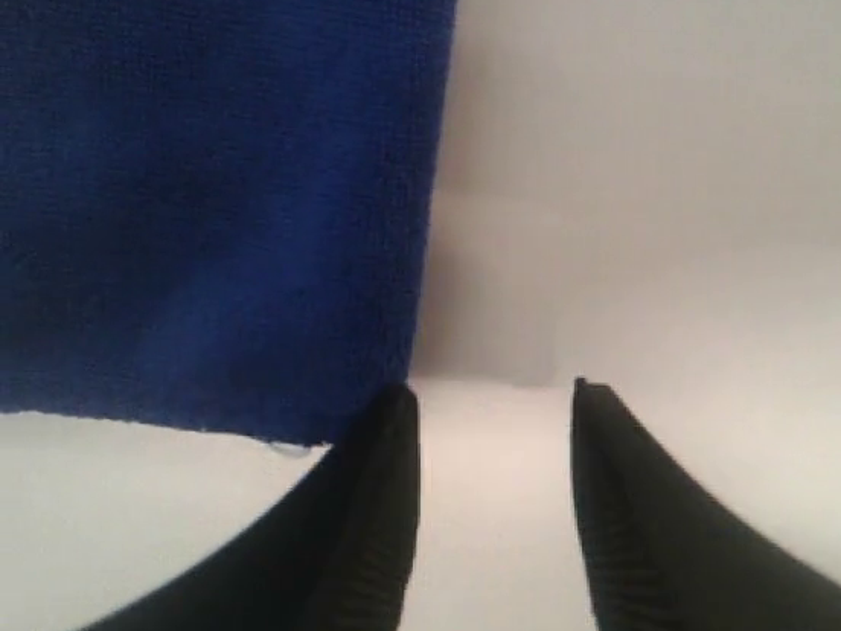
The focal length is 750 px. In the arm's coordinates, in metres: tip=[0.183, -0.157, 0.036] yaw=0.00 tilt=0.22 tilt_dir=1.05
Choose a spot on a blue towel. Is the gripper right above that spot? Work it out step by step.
Blue towel: at (221, 73)
Spot straight below the gripper: (482, 395)
Error right in the image ≈ -0.042 m
Error up in the image ≈ 0.057 m
Image right, in the arm's axes = (cos(yaw), sin(yaw)) = (cos(0.00), sin(0.00)) = (1.000, 0.000)
Image up, in the arm's axes = (-sin(yaw), cos(yaw)) = (0.000, 1.000)
Move = error right · image right + error up · image up = -0.042 · (1.000, 0.000) + 0.057 · (0.000, 1.000) = (-0.042, 0.057) m
New position = tip + move = (0.183, -0.157) + (-0.042, 0.057) = (0.141, -0.100) m
Length of the move = √((-0.042)² + 0.057²) = 0.071 m
Lined up (within 0.02 m)? 0.071 ≥ 0.02, so no
